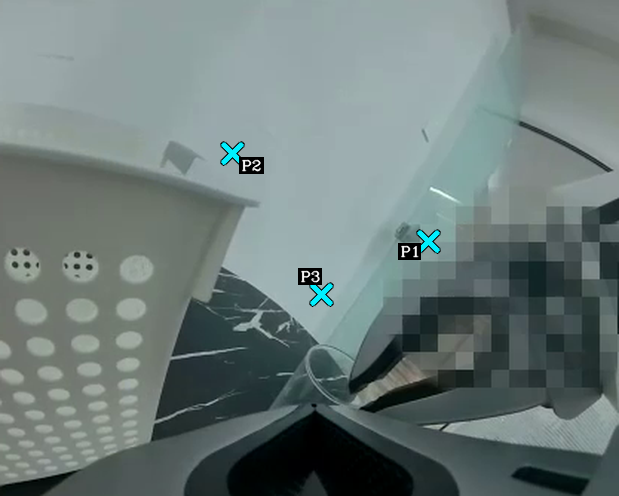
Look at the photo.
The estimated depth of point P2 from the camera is 504 millimeters.
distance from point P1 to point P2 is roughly 980 millimeters
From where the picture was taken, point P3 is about 973 millimeters away.
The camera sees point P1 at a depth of 1074 millimeters.
